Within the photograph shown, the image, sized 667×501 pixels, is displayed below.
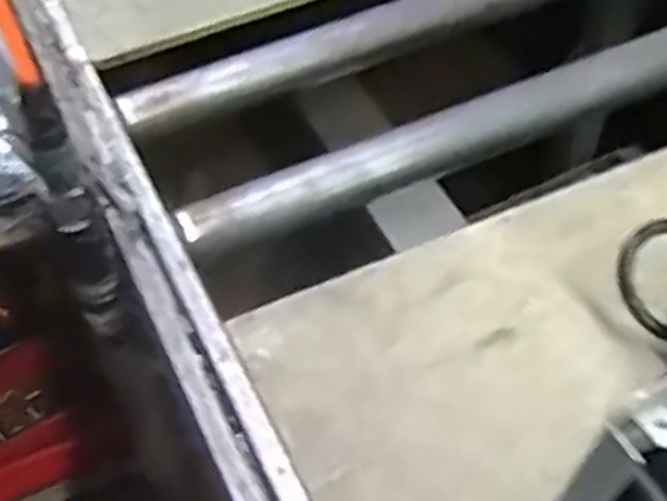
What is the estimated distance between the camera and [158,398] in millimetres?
942

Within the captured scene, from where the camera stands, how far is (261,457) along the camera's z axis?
0.534 metres

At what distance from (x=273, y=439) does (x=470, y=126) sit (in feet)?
1.098

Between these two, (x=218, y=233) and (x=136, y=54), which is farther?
(x=136, y=54)

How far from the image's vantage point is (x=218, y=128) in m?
0.832

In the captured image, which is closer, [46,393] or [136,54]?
[136,54]

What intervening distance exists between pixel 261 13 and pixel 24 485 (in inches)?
21.00

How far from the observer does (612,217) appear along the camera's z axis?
65.0 centimetres

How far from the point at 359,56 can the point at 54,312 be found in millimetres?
425

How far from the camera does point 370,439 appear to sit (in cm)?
54.3

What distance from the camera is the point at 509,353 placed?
0.582m

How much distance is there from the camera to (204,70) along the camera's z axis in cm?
79.0

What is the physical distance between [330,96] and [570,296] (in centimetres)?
35.3

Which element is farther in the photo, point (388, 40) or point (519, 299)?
point (388, 40)

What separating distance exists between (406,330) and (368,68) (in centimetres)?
35.8

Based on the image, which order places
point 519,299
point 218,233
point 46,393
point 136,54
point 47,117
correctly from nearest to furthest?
point 47,117
point 519,299
point 218,233
point 136,54
point 46,393

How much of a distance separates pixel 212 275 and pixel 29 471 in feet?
0.907

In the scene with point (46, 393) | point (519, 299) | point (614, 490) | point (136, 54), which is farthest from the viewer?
point (46, 393)

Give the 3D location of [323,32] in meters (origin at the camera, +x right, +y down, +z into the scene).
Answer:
(-0.010, -0.202, 0.835)

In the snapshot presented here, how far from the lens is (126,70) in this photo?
77.8 centimetres

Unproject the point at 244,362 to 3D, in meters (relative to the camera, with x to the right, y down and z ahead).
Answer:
(-0.058, 0.073, 0.574)

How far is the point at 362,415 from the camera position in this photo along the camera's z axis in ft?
1.814

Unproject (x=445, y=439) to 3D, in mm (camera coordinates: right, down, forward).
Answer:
(66, 113, 545)
